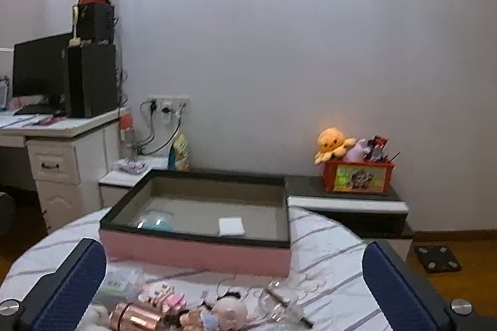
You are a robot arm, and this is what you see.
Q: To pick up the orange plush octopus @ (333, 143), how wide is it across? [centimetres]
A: roughly 19.0 cm
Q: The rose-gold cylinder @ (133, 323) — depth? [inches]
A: roughly 10.3 in
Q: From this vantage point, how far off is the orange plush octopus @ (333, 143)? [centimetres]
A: roughly 135.6 cm
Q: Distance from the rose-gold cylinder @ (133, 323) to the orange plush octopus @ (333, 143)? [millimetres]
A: roughly 1251 mm
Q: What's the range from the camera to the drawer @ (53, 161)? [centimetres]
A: roughly 119.4 cm
